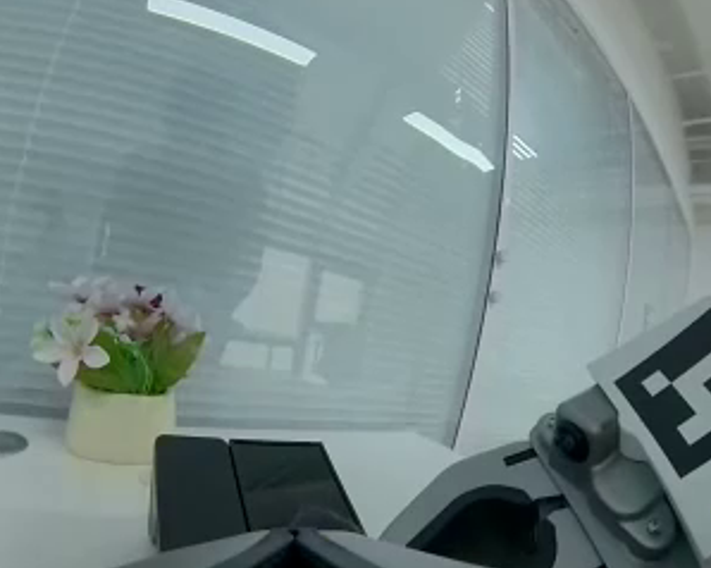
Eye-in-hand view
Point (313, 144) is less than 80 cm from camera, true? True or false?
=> true
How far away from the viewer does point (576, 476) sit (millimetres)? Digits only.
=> 128
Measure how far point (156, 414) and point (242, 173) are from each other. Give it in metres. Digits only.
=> 0.365
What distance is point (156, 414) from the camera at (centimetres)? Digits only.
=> 32.7
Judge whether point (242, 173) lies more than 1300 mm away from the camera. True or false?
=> false
